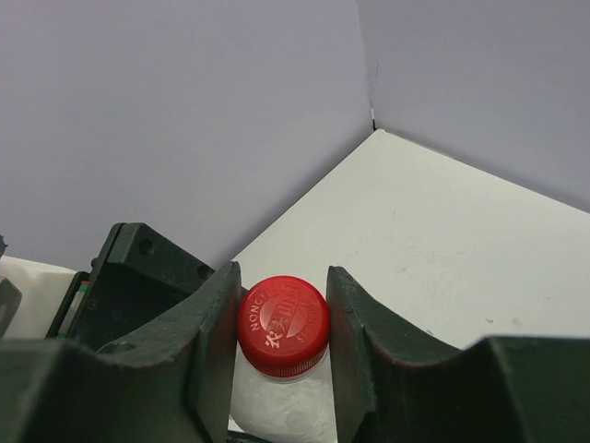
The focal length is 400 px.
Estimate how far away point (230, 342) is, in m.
0.12
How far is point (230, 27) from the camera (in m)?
0.61
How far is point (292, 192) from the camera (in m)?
0.88
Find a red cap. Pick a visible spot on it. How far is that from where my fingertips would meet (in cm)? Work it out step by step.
Where the fingertips would meet: pixel (283, 270), depth ≈ 14.9 cm
Red cap: pixel (284, 314), depth ≈ 12.2 cm
Ahead = object depth - fingertip depth = 12.2 - 14.9 = -2.7 cm
Right of the fingertips ≈ 0.1 cm
Down from the fingertips ≈ 1.0 cm
Straight-line distance = √(ahead² + right² + down²) = √((-2.7)² + 0.1² + 1.0²) = 2.9 cm
